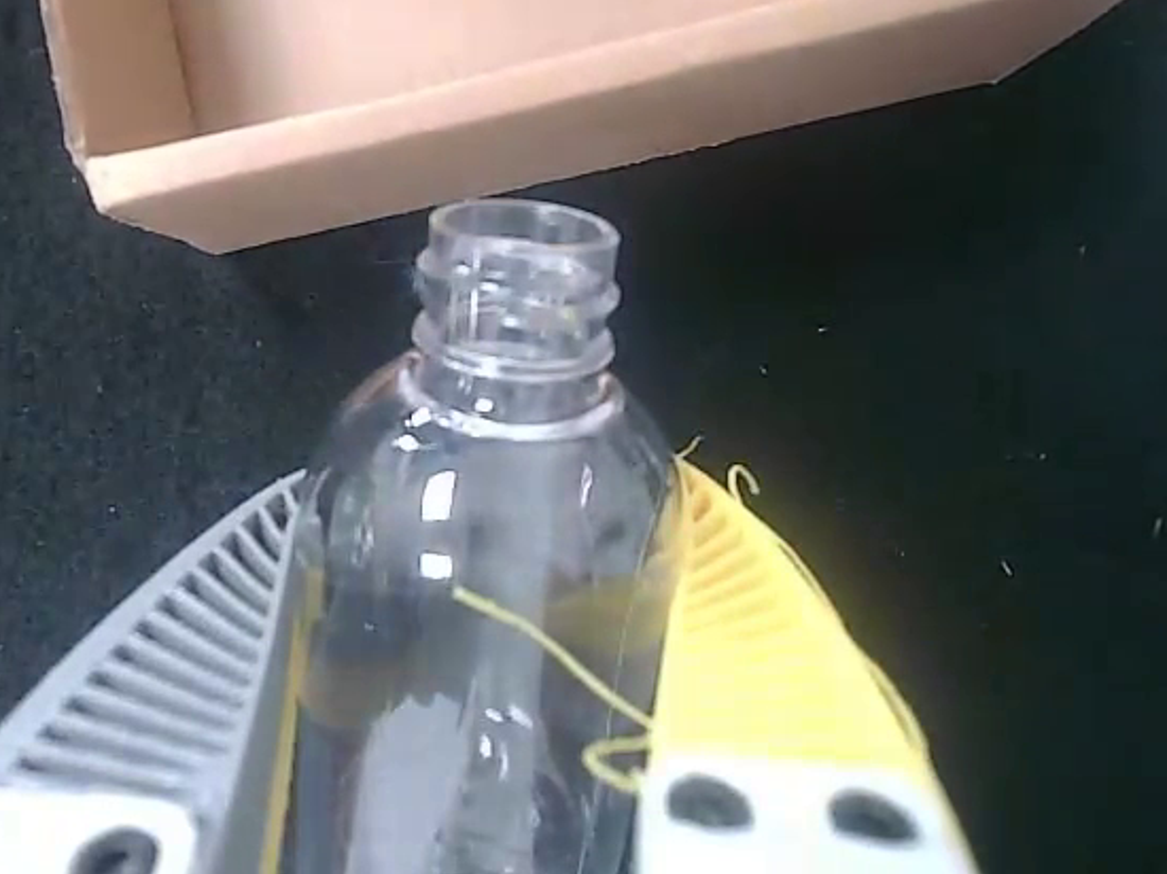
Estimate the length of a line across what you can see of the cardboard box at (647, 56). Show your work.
True span ≈ 16.8 cm
Edge pixels: (51, 56), (1036, 56)
Span in the image = 1036 - 51 = 985 px
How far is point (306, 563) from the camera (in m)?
0.109
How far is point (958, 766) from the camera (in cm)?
17.9
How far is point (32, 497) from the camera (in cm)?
19.7
